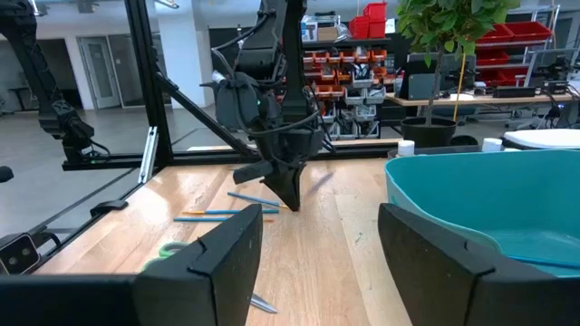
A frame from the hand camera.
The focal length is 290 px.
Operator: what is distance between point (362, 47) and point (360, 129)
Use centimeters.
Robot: 62.3
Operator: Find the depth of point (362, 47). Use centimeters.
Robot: 218.2
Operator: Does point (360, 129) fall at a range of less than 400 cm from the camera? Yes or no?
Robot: Yes.
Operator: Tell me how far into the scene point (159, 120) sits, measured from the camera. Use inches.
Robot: 28.0
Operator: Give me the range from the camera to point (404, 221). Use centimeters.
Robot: 8.7
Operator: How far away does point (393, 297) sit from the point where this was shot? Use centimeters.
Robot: 31.3
